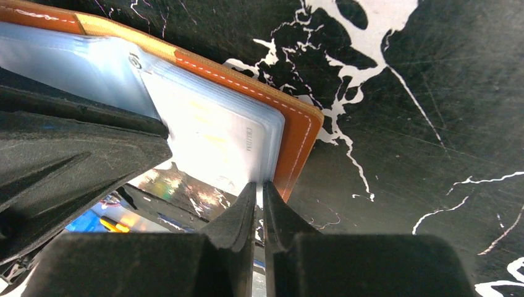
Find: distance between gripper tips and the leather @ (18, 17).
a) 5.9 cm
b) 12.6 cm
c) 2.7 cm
b
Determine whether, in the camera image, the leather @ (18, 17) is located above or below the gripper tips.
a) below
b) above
b
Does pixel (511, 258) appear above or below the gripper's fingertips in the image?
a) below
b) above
a
